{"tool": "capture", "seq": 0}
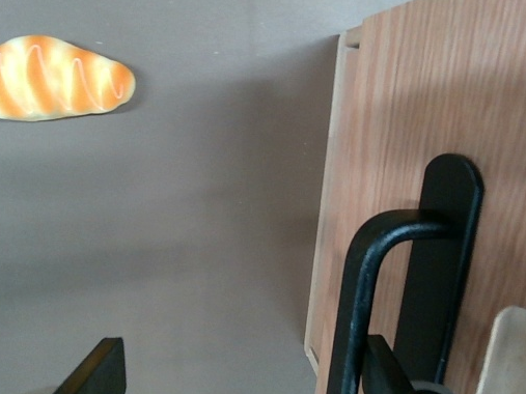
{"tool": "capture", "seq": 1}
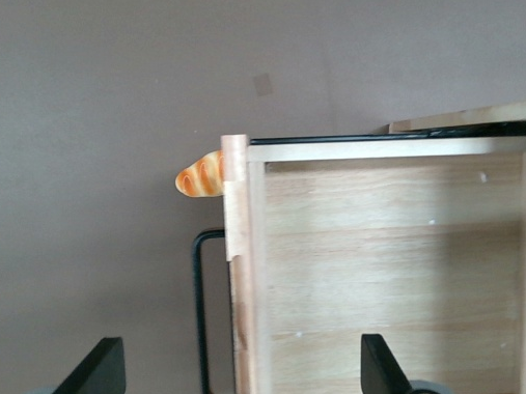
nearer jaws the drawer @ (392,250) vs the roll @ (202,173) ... drawer
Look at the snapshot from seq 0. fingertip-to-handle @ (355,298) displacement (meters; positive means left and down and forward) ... (-0.042, -0.020, -0.020)
